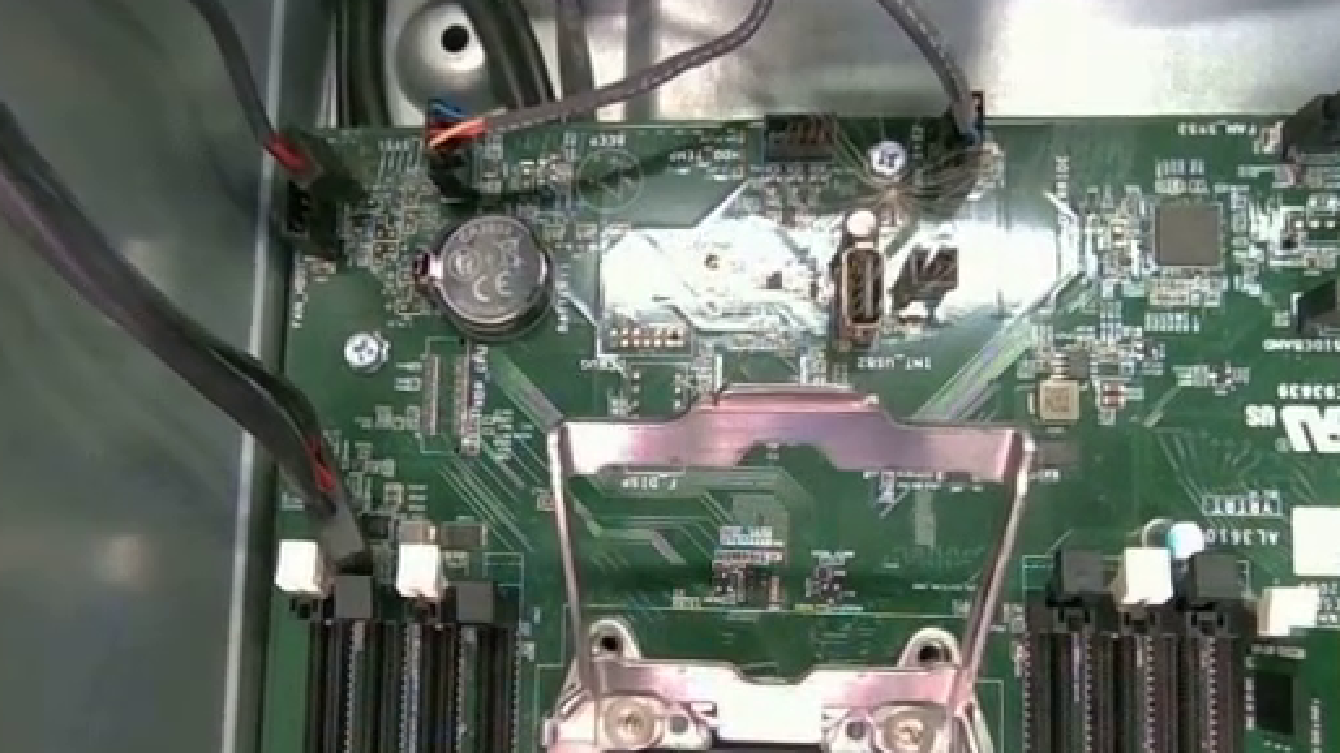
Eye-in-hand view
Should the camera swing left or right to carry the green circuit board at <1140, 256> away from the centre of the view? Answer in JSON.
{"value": "left"}
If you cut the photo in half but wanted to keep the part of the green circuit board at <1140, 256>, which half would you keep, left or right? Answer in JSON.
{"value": "right"}
